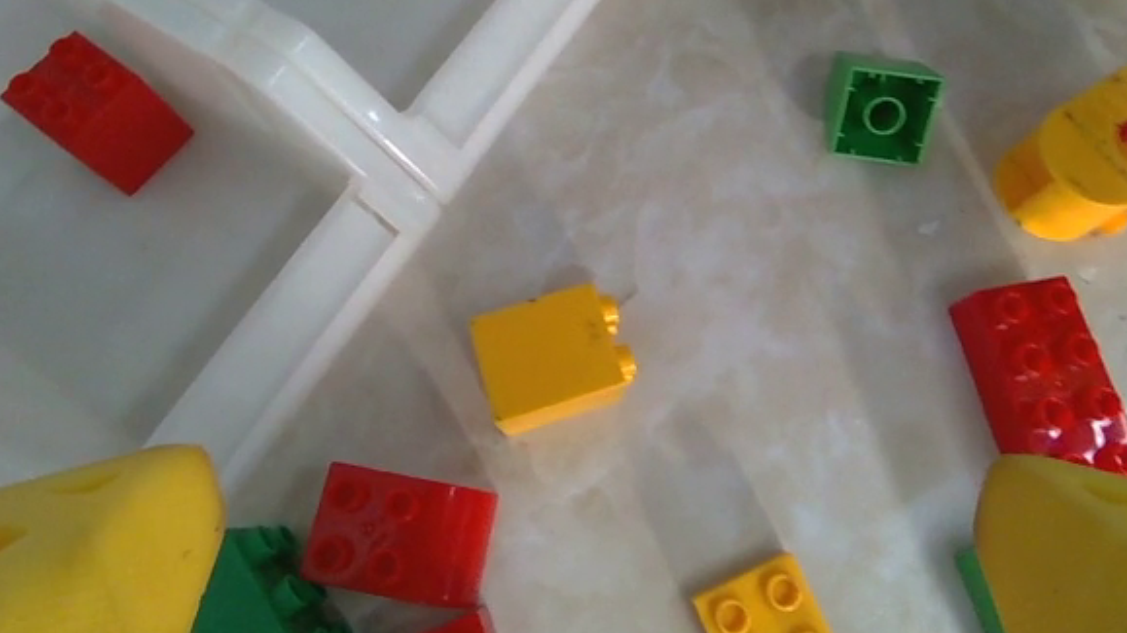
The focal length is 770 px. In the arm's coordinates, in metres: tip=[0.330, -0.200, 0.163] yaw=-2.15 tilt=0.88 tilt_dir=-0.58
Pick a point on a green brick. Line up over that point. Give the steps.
Green brick: pixel (884, 106)
Where the gripper would land: (591, 533)
Offset right in the image ≈ 0.100 m
Offset up in the image ≈ 0.136 m
Image right, in the arm's axes = (cos(yaw), sin(yaw)) = (cos(-2.15), sin(-2.15)) = (-0.547, -0.837)
Image up, in the arm's axes = (-sin(yaw), cos(yaw)) = (0.837, -0.547)
Move = offset right × image right + offset up × image up = 0.100 × (-0.547, -0.837) + 0.136 × (0.837, -0.547) = (0.059, -0.158) m
Target = tip + move = (0.330, -0.200) + (0.059, -0.158) = (0.389, -0.358) m
Distance to move = √(0.059² + (-0.158)²) = 0.169 m
Lined up to begin with (within 0.02 m)? 0.169 ≥ 0.02, so no
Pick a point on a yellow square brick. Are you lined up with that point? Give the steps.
Yellow square brick: pixel (551, 357)
Where the gripper would land: (591, 533)
Offset right in the image ≈ -0.012 m
Offset up in the image ≈ 0.045 m
Image right, in the arm's axes = (cos(yaw), sin(yaw)) = (cos(-2.15), sin(-2.15)) = (-0.547, -0.837)
Image up, in the arm's axes = (-sin(yaw), cos(yaw)) = (0.837, -0.547)
Move = offset right × image right + offset up × image up = -0.012 × (-0.547, -0.837) + 0.045 × (0.837, -0.547) = (0.044, -0.015) m
Target = tip + move = (0.330, -0.200) + (0.044, -0.015) = (0.374, -0.215) m
Distance to move = √(0.044² + (-0.015)²) = 0.046 m
Lined up (within 0.02 m)? 0.046 ≥ 0.02, so no
